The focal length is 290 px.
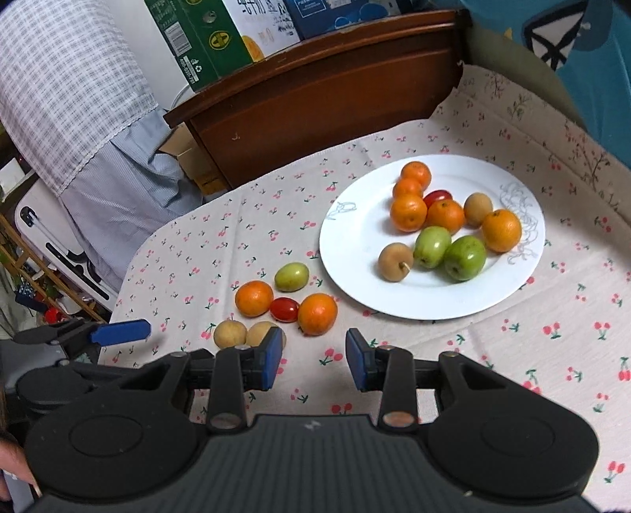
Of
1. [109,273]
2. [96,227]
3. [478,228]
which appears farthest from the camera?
[109,273]

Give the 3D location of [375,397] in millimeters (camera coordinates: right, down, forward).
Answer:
(40, 84, 172)

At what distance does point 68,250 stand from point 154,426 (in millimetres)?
940

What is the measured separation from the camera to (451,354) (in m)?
0.087

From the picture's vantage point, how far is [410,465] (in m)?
0.042

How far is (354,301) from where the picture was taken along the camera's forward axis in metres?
0.230

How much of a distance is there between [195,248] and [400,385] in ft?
1.194

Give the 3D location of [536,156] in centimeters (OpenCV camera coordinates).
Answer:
(23.0, -11.2, 22.0)

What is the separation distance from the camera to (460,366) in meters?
0.078

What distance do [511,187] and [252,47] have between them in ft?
1.247

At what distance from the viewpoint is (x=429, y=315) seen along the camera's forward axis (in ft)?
0.603

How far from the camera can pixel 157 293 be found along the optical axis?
13.74 inches

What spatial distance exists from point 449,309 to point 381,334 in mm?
52

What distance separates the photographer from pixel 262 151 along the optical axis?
18.13 inches

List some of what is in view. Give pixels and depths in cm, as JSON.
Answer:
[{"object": "plate", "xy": [355, 236], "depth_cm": 26.8}]

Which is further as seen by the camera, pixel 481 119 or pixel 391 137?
pixel 391 137

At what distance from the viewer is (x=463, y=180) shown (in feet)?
0.865

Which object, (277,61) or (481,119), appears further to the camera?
(277,61)
